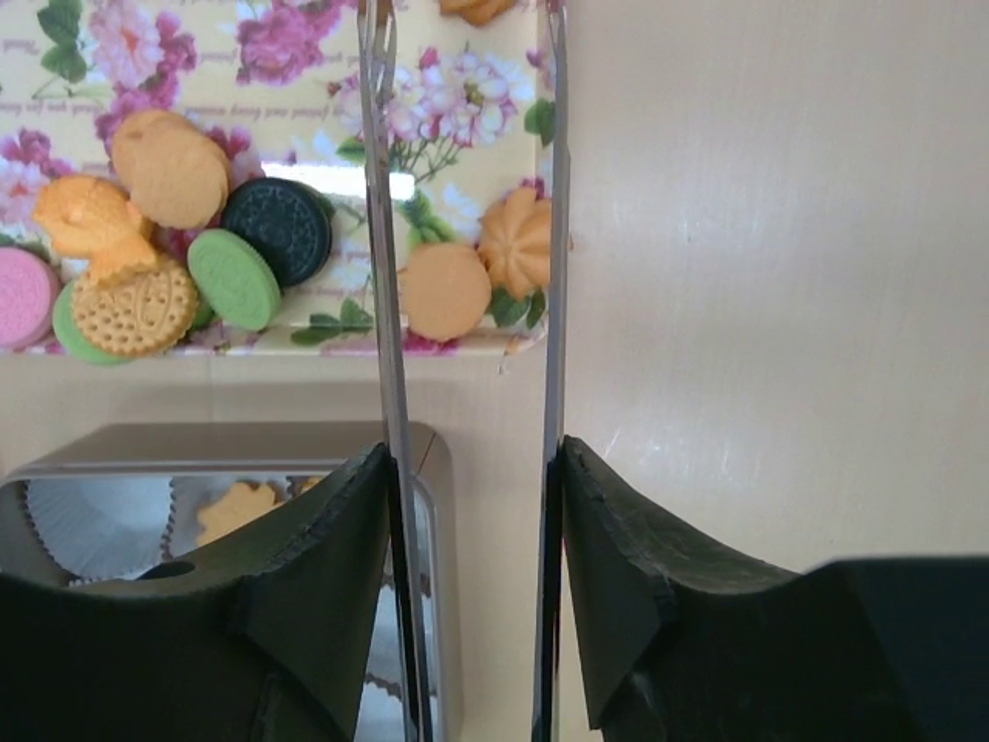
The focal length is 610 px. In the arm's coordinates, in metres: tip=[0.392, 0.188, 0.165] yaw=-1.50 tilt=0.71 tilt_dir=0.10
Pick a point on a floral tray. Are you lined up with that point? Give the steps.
Floral tray: at (258, 70)
Going straight down, the gripper lands at: (495, 370)
Offset right in the picture: about -0.095 m
Offset up in the picture: about 0.128 m
Picture right, in the arm's axes = (cos(yaw), sin(yaw)) = (cos(-1.50), sin(-1.50)) = (0.071, -0.997)
Picture up, in the arm's axes = (-sin(yaw), cos(yaw)) = (0.997, 0.071)
Move = offset right * picture right + offset up * picture up = -0.095 * (0.071, -0.997) + 0.128 * (0.997, 0.071) = (0.121, 0.104) m
New position = tip + move = (0.392, 0.188) + (0.121, 0.104) = (0.513, 0.292) m
Distance to move = sqrt(0.121^2 + 0.104^2) = 0.160 m
Lined up (within 0.02 m)? 0.160 >= 0.02, so no
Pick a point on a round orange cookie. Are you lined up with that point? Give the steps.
Round orange cookie: at (444, 279)
Going straight down, the gripper lands at: (495, 370)
Offset right in the picture: about -0.020 m
Offset up in the picture: about 0.042 m
Picture right, in the arm's axes = (cos(yaw), sin(yaw)) = (cos(-1.50), sin(-1.50)) = (0.071, -0.997)
Picture up, in the arm's axes = (-sin(yaw), cos(yaw)) = (0.997, 0.071)
Move = offset right * picture right + offset up * picture up = -0.020 * (0.071, -0.997) + 0.042 * (0.997, 0.071) = (0.040, 0.023) m
New position = tip + move = (0.392, 0.188) + (0.040, 0.023) = (0.432, 0.211) m
Distance to move = sqrt(0.040^2 + 0.023^2) = 0.046 m
Lined up (within 0.02 m)? 0.046 >= 0.02, so no
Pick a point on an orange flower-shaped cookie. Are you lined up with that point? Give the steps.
Orange flower-shaped cookie: at (516, 224)
Going straight down, the gripper lands at: (495, 370)
Offset right in the picture: about 0.010 m
Offset up in the picture: about 0.062 m
Picture right, in the arm's axes = (cos(yaw), sin(yaw)) = (cos(-1.50), sin(-1.50)) = (0.071, -0.997)
Picture up, in the arm's axes = (-sin(yaw), cos(yaw)) = (0.997, 0.071)
Move = offset right * picture right + offset up * picture up = 0.010 * (0.071, -0.997) + 0.062 * (0.997, 0.071) = (0.063, -0.006) m
New position = tip + move = (0.392, 0.188) + (0.063, -0.006) = (0.455, 0.182) m
Distance to move = sqrt(0.063^2 + (-0.006)^2) = 0.063 m
Lined up (within 0.02 m)? 0.063 >= 0.02, so no
